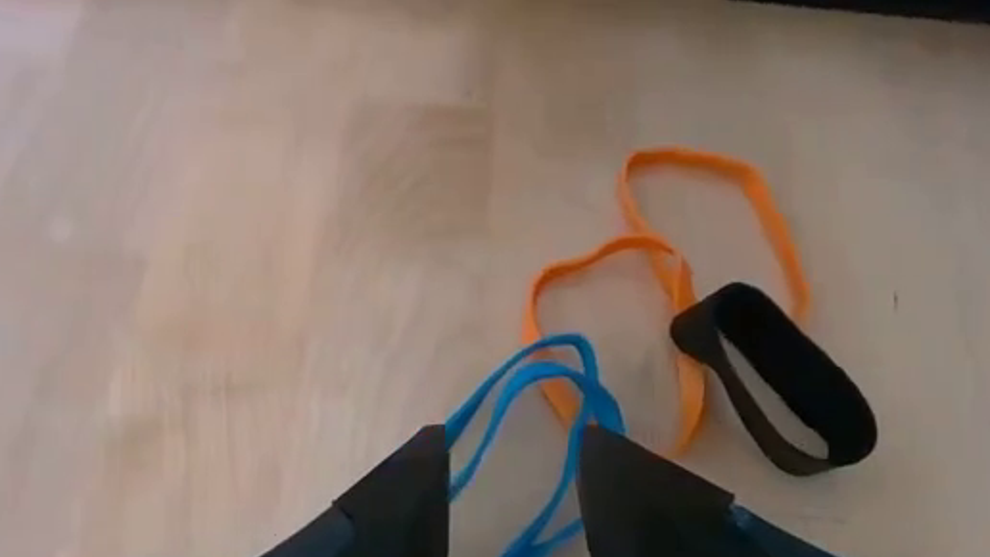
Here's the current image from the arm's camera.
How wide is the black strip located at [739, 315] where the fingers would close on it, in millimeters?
24mm.
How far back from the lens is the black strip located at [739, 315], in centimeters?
15.7cm.
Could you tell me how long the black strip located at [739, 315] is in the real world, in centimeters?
5.2cm.
